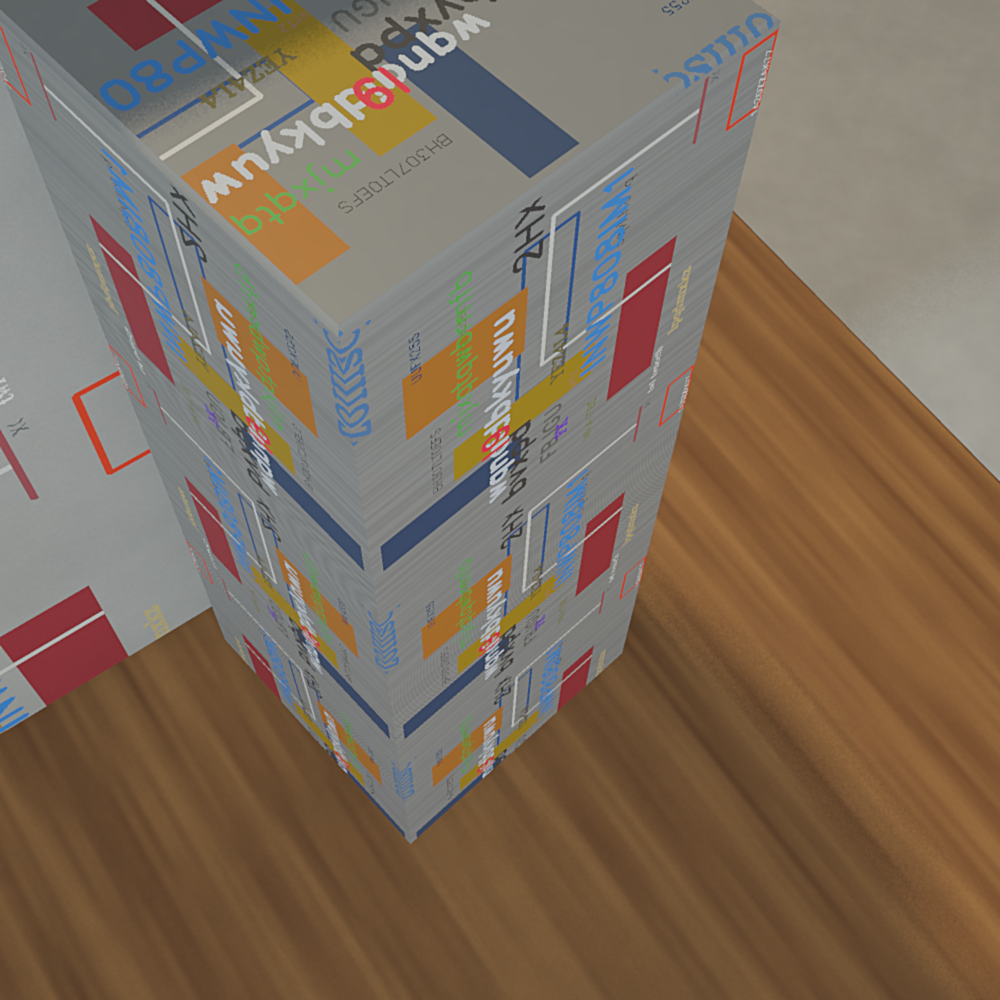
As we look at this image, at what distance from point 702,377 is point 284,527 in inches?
7.86

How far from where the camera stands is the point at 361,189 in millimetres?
156

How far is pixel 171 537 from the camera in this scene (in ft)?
1.042

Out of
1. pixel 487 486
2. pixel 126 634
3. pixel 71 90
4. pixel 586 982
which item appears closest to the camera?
pixel 71 90

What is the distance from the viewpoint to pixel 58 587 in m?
0.304

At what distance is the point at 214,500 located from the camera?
0.824 ft

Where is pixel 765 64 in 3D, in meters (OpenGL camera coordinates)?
(0.034, 0.056, -0.177)

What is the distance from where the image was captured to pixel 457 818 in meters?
0.330

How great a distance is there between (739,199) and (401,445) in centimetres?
125.3

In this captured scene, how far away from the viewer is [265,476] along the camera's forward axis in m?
0.210

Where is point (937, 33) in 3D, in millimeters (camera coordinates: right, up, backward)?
(475, 507, -1488)

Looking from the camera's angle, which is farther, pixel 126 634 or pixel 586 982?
pixel 126 634

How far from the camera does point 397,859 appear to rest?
32.5 cm

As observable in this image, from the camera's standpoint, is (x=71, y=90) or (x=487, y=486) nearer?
(x=71, y=90)

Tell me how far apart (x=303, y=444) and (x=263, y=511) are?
0.046 metres

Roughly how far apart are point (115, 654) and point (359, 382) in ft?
0.686

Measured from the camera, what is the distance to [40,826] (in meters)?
0.327

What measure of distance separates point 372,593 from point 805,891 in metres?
0.169

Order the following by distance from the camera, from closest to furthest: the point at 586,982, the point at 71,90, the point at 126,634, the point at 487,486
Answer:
the point at 71,90
the point at 487,486
the point at 586,982
the point at 126,634

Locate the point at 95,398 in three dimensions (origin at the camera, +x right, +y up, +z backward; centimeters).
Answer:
(-7.8, 1.9, -26.3)

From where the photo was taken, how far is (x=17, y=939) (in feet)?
1.032

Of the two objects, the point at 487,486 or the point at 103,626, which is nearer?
the point at 487,486

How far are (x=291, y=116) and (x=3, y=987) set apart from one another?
0.232 metres
